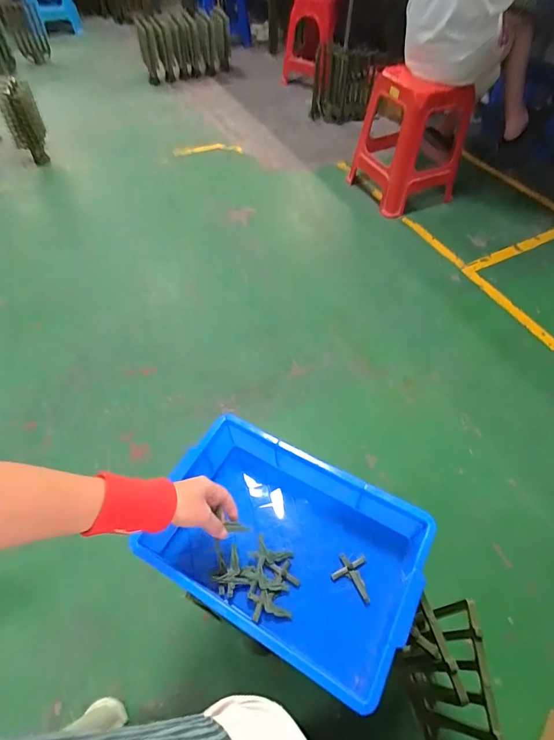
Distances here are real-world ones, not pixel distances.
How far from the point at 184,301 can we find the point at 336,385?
0.741 metres

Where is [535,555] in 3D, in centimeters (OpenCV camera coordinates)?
(61.9, 44.4, 94.2)

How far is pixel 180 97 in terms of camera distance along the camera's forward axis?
2.188 m

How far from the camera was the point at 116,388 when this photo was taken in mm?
1167

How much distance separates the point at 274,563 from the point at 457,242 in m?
1.555

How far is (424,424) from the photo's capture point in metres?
1.179

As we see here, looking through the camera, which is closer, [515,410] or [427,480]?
[427,480]

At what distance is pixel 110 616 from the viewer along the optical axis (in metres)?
0.880

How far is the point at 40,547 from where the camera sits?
2.904 feet

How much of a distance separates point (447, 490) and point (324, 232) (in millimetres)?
1229

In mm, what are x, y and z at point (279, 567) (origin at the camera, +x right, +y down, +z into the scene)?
(4, 300, 598)

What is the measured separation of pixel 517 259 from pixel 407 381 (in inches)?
33.74

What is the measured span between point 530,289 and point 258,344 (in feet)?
3.536

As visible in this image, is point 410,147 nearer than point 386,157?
Yes

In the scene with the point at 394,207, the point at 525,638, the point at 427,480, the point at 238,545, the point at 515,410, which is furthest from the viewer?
the point at 394,207

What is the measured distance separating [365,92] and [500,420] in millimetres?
1937

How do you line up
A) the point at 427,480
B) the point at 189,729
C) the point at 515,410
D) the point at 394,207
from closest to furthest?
1. the point at 189,729
2. the point at 427,480
3. the point at 515,410
4. the point at 394,207

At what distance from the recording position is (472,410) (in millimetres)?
1206

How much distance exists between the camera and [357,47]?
201.2cm

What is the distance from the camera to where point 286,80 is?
238.6 cm

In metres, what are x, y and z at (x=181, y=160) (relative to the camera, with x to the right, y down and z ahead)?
(-0.484, -1.063, 2.001)

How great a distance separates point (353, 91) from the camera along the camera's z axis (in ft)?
7.064

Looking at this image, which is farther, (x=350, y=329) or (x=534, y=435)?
(x=350, y=329)
